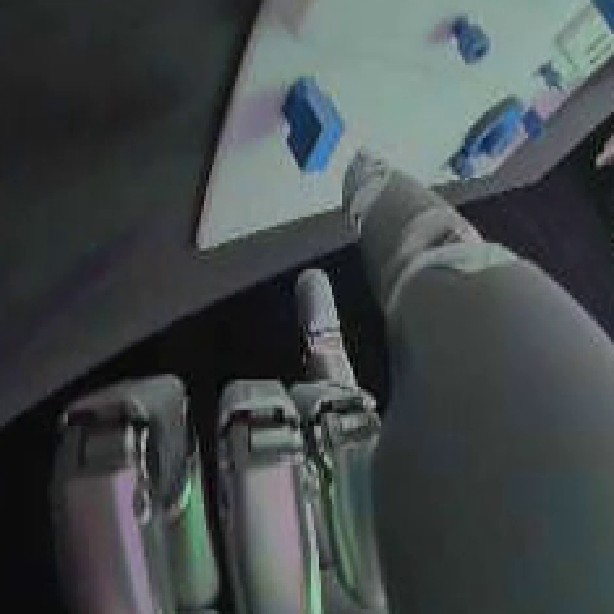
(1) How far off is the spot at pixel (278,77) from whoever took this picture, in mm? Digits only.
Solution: 134
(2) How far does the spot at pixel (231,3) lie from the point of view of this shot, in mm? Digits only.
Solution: 106
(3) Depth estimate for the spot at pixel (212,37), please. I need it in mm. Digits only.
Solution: 114
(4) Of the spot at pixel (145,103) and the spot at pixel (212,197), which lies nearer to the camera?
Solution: spot at pixel (145,103)
